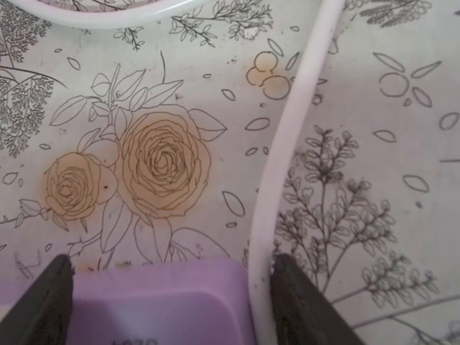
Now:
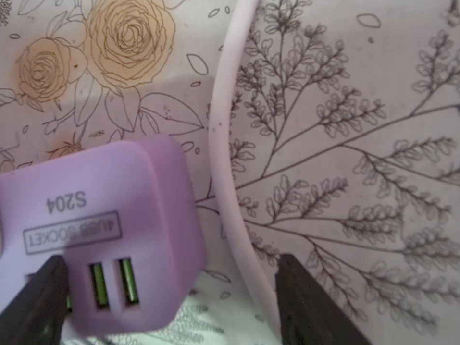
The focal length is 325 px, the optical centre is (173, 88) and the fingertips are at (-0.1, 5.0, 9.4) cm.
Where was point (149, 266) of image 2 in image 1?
out of view
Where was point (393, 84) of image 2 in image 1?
[446, 257]
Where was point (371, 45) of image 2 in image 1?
[419, 210]
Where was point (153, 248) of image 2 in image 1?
out of view
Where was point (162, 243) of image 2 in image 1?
out of view
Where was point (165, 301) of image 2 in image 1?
out of view
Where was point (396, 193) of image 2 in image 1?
out of view
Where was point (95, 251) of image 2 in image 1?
out of view
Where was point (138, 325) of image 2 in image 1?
out of view
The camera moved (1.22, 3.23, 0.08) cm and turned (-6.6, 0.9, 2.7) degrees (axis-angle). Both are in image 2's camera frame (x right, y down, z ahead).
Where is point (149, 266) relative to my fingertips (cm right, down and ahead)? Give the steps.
Same point in image 1: out of view, so can't triangulate
Depth ≈ 8.2 cm
Right of the camera ≈ -0.6 cm
Down from the camera ≈ 4.2 cm
From the fingertips = (right, down, depth) - fingertips = (-0.6, 4.2, 8.2) - (-0.1, 5.0, 9.4) = (-0.5, -0.8, -1.2) cm
Between the fingers? maybe
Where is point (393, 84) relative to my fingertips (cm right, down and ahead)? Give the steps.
Same point in image 1: (446, 257)
Lens distortion: small, but non-square pixels can throw off triangulation
Depth ≈ 9.9 cm
Right of the camera = (x - centre x) * depth / focal length = (393 - 173) * 9.9 / 325 = 6.7 cm
Down from the camera = (y - centre y) * depth / focal length = (84 - 88) * 9.9 / 325 = -0.1 cm
From the fingertips = (right, down, depth) - fingertips = (6.7, -0.1, 9.9) - (-0.1, 5.0, 9.4) = (6.8, -5.1, 0.5) cm
Between the fingers? no
